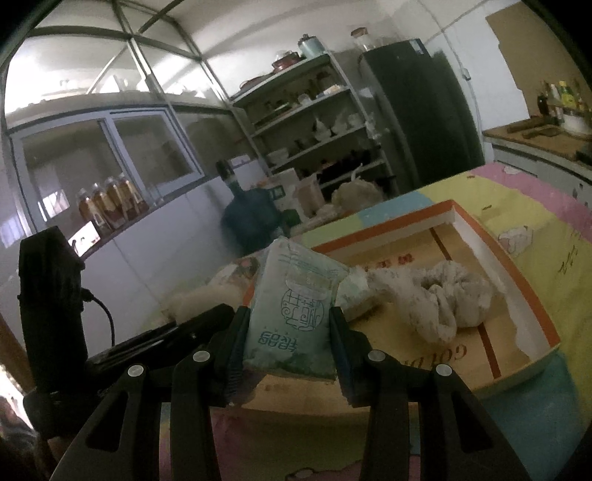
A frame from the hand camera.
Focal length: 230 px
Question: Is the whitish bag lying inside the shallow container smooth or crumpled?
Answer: Crumpled up

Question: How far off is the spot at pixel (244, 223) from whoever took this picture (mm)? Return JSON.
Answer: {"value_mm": 1081}

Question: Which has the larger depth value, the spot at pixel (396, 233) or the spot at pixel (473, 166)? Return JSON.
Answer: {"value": "spot at pixel (473, 166)"}

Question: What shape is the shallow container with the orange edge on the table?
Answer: It is rectangular.

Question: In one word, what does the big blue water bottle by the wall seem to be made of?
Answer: Plastic

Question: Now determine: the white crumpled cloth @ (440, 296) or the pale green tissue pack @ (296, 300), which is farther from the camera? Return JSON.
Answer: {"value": "white crumpled cloth"}

